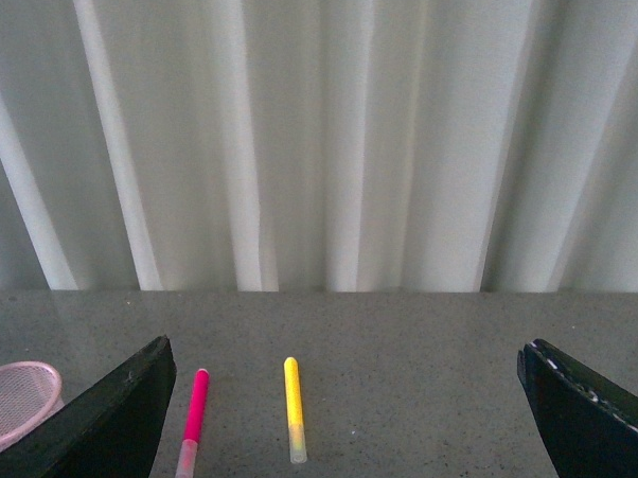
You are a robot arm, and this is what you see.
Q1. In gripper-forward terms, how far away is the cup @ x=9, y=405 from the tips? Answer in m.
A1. Something like 0.188 m.

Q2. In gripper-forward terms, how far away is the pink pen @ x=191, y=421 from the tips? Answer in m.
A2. Something like 0.210 m.

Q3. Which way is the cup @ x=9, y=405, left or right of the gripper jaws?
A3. Left!

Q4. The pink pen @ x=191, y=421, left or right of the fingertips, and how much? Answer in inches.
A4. My estimate is 4.9 in to the left.

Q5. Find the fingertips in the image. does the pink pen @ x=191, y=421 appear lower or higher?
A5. In the image, the pink pen @ x=191, y=421 appears lower than the fingertips.

